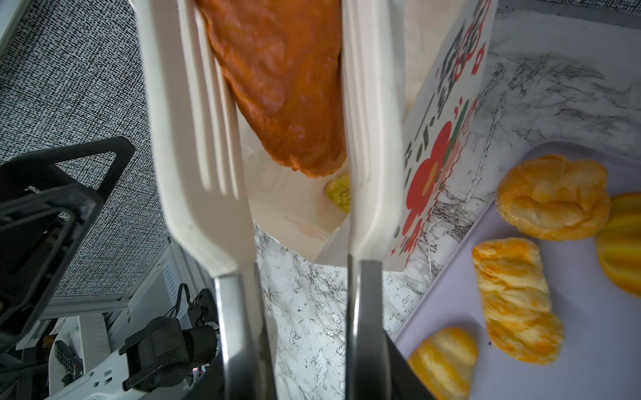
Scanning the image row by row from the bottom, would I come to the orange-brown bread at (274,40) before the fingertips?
no

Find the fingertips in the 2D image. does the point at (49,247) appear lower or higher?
higher

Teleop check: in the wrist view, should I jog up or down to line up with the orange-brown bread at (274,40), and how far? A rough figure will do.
up by 4 inches

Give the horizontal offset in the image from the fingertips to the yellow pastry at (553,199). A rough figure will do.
right by 10 inches

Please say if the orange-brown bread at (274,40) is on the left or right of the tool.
left

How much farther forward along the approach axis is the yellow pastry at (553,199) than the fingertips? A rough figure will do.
approximately 6 inches

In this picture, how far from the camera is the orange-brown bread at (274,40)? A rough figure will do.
approximately 3 inches

